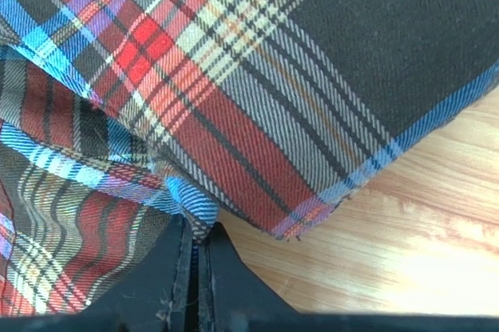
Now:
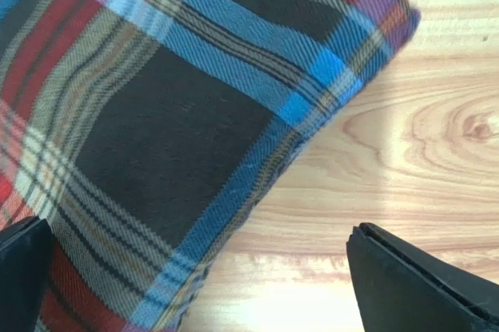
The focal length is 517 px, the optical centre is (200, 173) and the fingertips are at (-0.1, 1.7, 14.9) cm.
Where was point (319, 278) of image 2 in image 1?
[464, 242]
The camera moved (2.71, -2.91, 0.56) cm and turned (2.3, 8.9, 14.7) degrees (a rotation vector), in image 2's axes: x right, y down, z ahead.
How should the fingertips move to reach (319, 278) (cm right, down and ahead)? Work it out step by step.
Same point in image 1: (464, 242)
Lens distortion: small
Without the rotation = (464, 242) rotated by (-2.3, -8.9, -14.7) degrees = (382, 203)
Shift in y = 203 - 278 = -75 px
Pixels from centre = 203 - 173 = 30 px
Depth = (focal length * move down - pixels from centre * move ahead) / shift = (517 * (-2.91) - 30 * 0.56) / (-75) = (-1504.47 - 16.8) / (-75) = -1521.27 / (-75) = 20.3 cm
Right of the camera = (x - centre x) * depth / focal length = (319 - 200) * 20.3 / 517 = 4.7 cm
Down from the camera = (y - centre y) * depth / focal length = (278 - 173) * 20.3 / 517 = 4.1 cm
From the fingertips = (right, down, depth) - fingertips = (4.7, 4.1, 20.3) - (-0.1, 1.7, 14.9) = (4.8, 2.4, 5.4) cm
Would closing now pinch that exact spot? no
